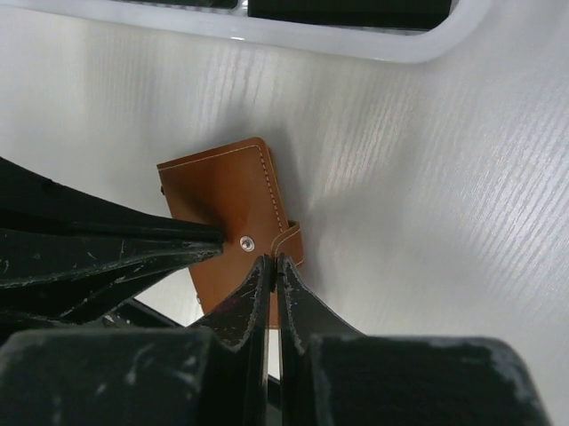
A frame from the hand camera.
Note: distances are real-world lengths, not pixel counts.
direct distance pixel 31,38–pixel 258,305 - 25.9 centimetres
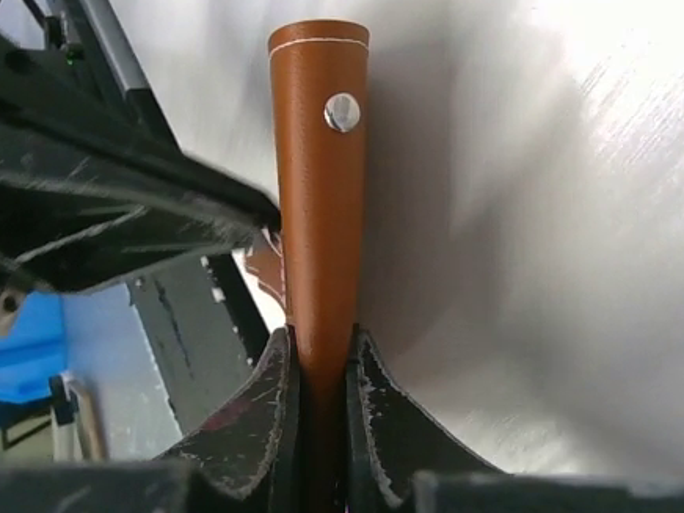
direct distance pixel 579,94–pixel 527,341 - 4.9 centimetres
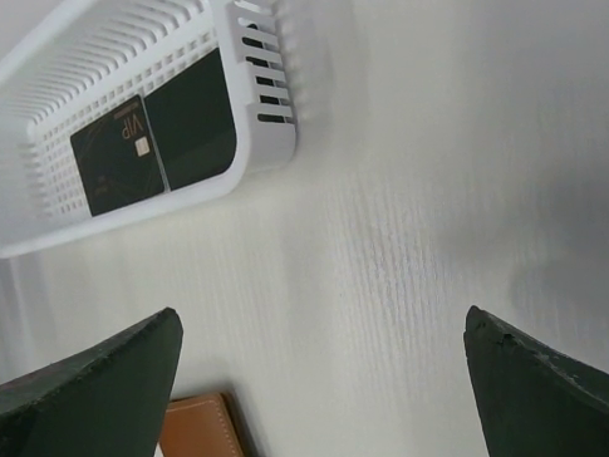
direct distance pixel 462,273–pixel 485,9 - 8.7 centimetres
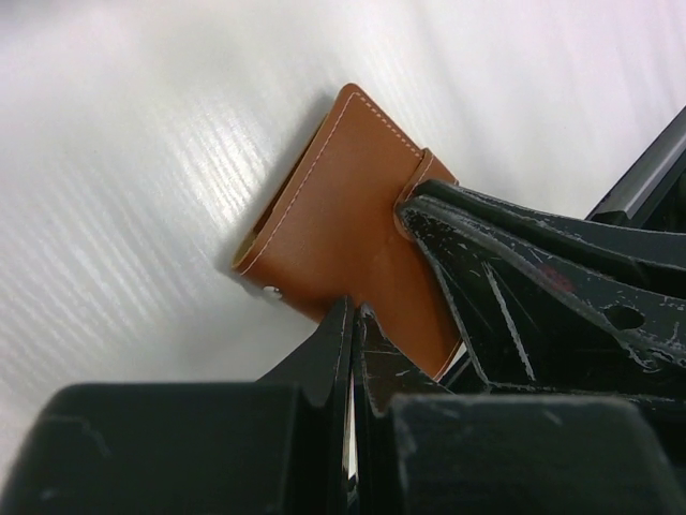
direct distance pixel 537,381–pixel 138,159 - 15.4 centimetres
